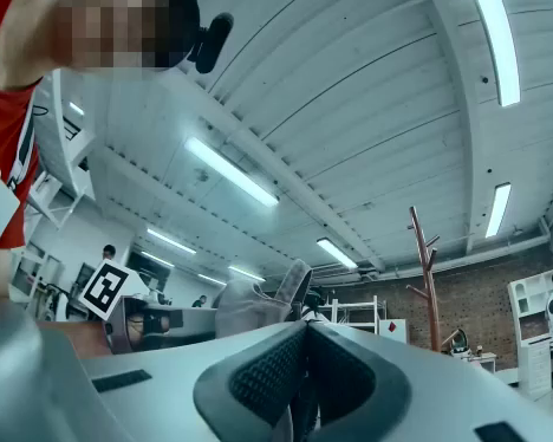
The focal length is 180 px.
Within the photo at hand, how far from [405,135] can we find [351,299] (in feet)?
13.01

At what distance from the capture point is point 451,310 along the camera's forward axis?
2.18 metres

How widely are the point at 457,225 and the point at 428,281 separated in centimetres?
291.5

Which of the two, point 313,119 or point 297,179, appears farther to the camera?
point 297,179

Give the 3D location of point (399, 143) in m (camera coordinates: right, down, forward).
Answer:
(1.225, -0.817, 1.474)

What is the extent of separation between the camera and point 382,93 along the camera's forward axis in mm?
1181

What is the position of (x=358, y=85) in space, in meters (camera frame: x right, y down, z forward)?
(0.640, -1.157, 1.199)

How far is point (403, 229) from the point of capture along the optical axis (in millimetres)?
2527

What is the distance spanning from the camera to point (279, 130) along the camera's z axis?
1.76m

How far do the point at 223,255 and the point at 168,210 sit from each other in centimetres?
202.5

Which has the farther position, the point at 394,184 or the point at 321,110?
the point at 394,184

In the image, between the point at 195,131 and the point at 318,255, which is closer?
the point at 195,131

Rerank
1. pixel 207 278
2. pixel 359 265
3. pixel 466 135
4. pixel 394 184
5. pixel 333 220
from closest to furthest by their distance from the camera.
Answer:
1. pixel 466 135
2. pixel 394 184
3. pixel 333 220
4. pixel 359 265
5. pixel 207 278

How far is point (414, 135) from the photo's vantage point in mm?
1347

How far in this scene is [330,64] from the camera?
3.721 ft

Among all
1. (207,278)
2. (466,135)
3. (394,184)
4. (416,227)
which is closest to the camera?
(416,227)

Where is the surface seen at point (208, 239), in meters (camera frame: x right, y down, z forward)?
(-1.658, 0.433, 4.317)

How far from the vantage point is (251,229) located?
353.4cm

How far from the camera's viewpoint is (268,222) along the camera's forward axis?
10.520 feet

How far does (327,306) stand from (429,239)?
265.5 centimetres

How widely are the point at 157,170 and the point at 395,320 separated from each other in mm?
4873

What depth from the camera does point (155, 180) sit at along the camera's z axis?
9.373 ft

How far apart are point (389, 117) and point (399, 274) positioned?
326.3 centimetres
